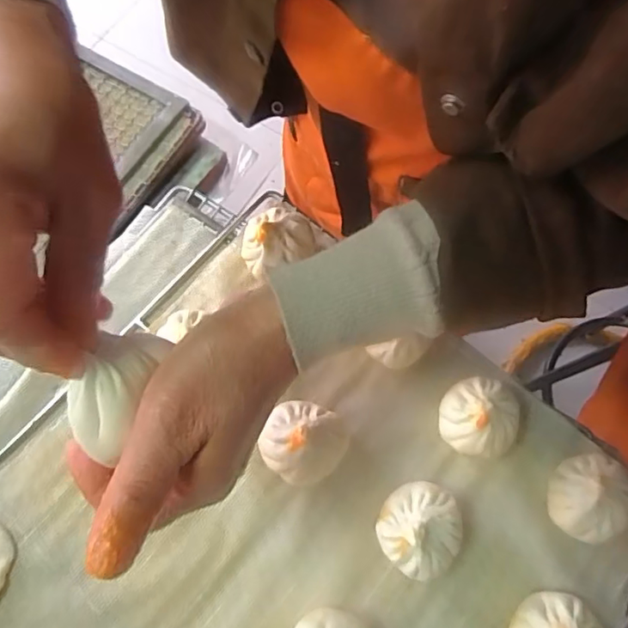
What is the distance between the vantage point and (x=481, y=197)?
23.3 cm

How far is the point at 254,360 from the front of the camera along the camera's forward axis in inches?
8.85

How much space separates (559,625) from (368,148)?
0.331 metres

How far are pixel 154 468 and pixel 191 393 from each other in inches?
1.17

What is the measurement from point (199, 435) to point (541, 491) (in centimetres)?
27.0

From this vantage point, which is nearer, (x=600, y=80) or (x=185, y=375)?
(x=600, y=80)

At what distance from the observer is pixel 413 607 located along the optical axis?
1.180ft

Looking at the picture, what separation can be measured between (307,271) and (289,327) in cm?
2.8

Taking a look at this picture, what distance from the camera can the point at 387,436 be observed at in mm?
396

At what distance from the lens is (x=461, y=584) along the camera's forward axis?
35.9 centimetres

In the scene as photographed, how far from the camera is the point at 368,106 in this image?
0.287 metres

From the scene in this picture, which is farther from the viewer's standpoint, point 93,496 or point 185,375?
point 93,496

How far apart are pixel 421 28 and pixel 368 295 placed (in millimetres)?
101

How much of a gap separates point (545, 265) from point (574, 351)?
0.860 meters

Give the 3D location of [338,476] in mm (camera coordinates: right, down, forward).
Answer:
(18, 111, 388)

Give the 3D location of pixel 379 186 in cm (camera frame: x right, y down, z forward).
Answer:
(5.4, -10.3, 44.6)

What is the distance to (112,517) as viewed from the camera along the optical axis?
0.205m

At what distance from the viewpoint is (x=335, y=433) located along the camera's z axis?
0.369 meters

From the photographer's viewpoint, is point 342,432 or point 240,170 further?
point 240,170

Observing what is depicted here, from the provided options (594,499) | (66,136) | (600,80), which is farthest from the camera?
(594,499)

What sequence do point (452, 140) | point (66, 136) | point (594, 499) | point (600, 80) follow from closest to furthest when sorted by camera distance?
point (600, 80) < point (66, 136) < point (452, 140) < point (594, 499)

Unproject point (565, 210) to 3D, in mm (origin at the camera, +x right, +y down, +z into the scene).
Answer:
(104, -43, 222)

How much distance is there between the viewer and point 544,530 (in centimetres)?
36.9
